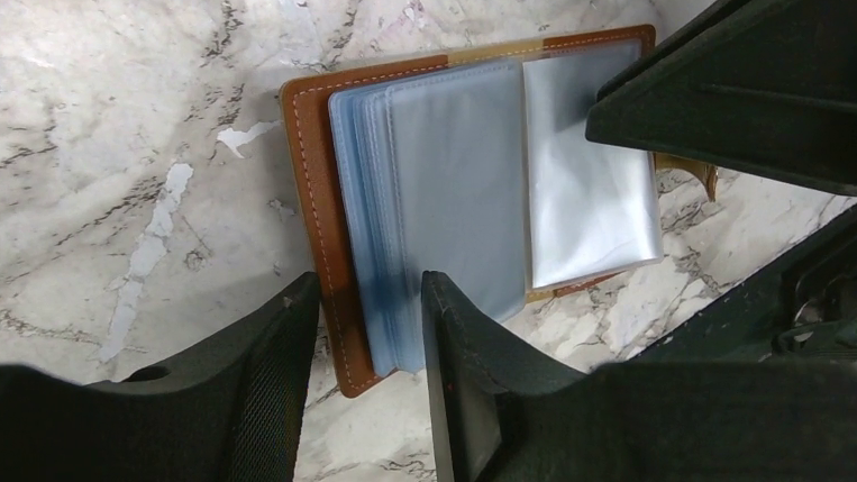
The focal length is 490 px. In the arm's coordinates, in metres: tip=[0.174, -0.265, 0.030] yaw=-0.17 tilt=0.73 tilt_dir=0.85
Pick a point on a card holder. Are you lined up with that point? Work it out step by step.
Card holder: at (312, 191)
Spot straight below the gripper: (362, 274)
Error right in the picture ≈ -0.013 m
Error up in the picture ≈ 0.026 m
Picture right, in the arm's axes = (cos(yaw), sin(yaw)) = (cos(-0.17), sin(-0.17)) = (0.986, -0.169)
Picture up, in the arm's axes = (-sin(yaw), cos(yaw)) = (0.169, 0.986)
Move = error right × picture right + error up × picture up = -0.013 × (0.986, -0.169) + 0.026 × (0.169, 0.986) = (-0.008, 0.028) m
Goal = tip + move = (0.174, -0.265) + (-0.008, 0.028) = (0.166, -0.237) m
Length of the move = √((-0.008)² + 0.028²) = 0.029 m
Lined up (within 0.02 m)? 0.029 ≥ 0.02, so no
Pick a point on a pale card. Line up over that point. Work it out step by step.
Pale card: at (586, 181)
Spot straight below the gripper: (362, 274)
Error right in the picture ≈ 0.097 m
Error up in the picture ≈ 0.022 m
Picture right, in the arm's axes = (cos(yaw), sin(yaw)) = (cos(-0.17), sin(-0.17)) = (0.986, -0.169)
Picture up, in the arm's axes = (-sin(yaw), cos(yaw)) = (0.169, 0.986)
Move = error right × picture right + error up × picture up = 0.097 × (0.986, -0.169) + 0.022 × (0.169, 0.986) = (0.099, 0.005) m
Goal = tip + move = (0.174, -0.265) + (0.099, 0.005) = (0.273, -0.260) m
Length of the move = √(0.099² + 0.005²) = 0.099 m
Lined up before the move (within 0.02 m)? 0.099 ≥ 0.02, so no
